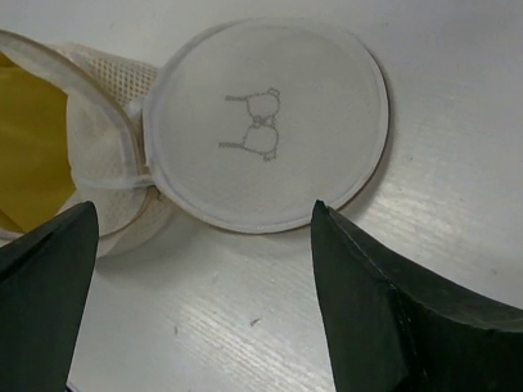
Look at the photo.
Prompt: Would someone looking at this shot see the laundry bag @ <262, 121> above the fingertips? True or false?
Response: True.

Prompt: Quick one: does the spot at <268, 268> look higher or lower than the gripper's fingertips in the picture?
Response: Lower.

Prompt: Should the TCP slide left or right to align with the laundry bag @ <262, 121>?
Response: Right.

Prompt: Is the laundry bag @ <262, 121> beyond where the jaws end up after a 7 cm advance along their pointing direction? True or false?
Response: True.

